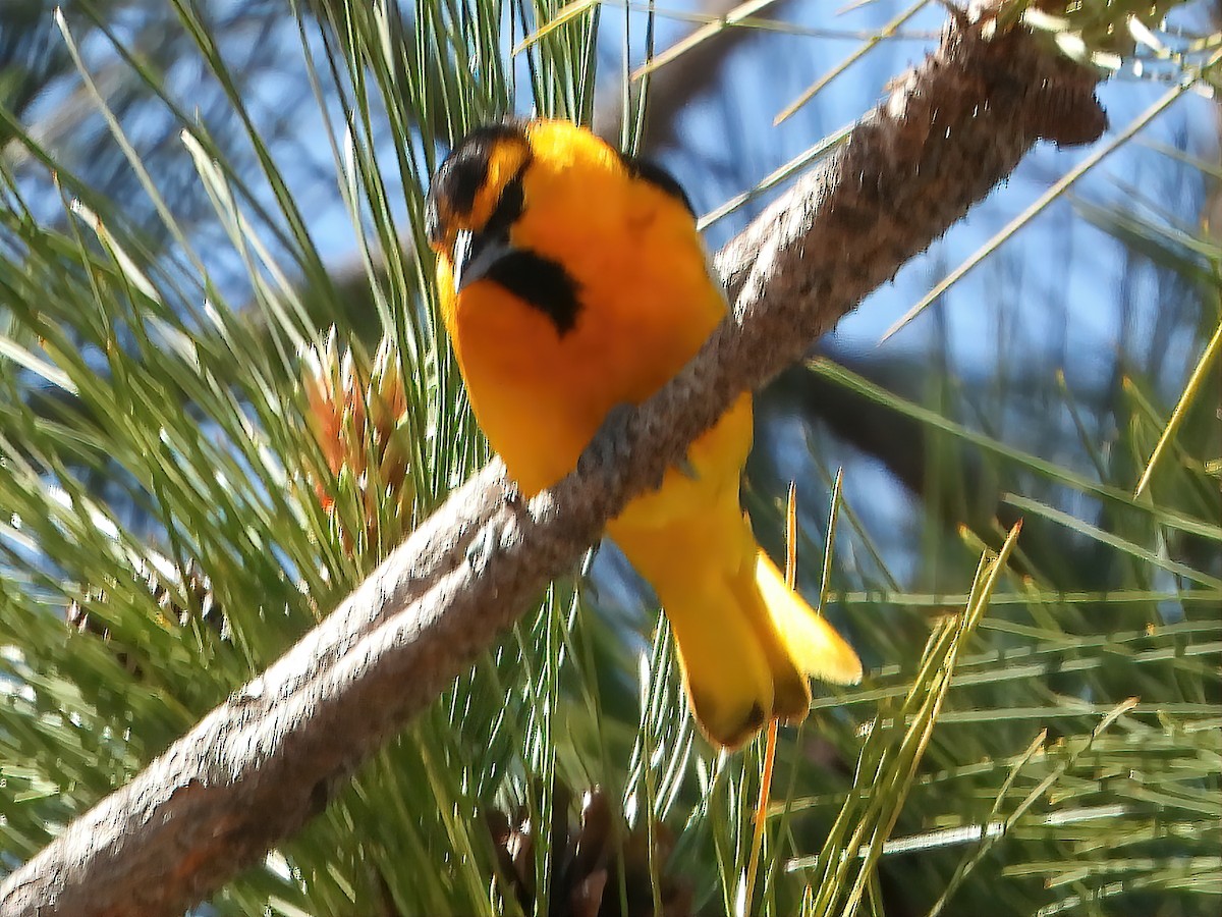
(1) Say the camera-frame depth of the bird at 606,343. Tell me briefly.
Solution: Depth: 42.1 cm.
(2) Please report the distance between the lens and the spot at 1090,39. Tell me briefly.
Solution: Approximately 26.8 cm.
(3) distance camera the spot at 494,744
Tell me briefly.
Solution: 36.7 cm, roughly.
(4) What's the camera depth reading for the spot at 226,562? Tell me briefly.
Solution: 34.2 cm from the camera.
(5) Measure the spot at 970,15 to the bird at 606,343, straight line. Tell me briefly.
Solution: About 15.3 cm.
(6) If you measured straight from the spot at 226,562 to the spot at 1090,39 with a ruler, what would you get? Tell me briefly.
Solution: ~17.9 cm
